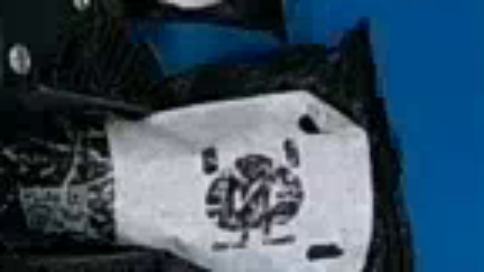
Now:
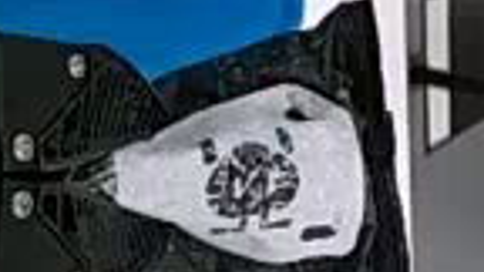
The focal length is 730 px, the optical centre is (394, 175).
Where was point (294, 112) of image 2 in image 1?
moved
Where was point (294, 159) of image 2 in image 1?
moved
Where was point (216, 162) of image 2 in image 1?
moved
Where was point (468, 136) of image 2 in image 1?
out of view
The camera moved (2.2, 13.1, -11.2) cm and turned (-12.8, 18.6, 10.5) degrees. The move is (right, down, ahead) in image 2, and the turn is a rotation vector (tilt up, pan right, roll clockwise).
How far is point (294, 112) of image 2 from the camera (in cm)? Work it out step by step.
Match in image 1: it moved, so can't triangulate
Depth by eye ~ 17.1 cm
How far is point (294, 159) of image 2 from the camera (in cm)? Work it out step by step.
Match in image 1: it moved, so can't triangulate
Depth by eye ~ 17.1 cm
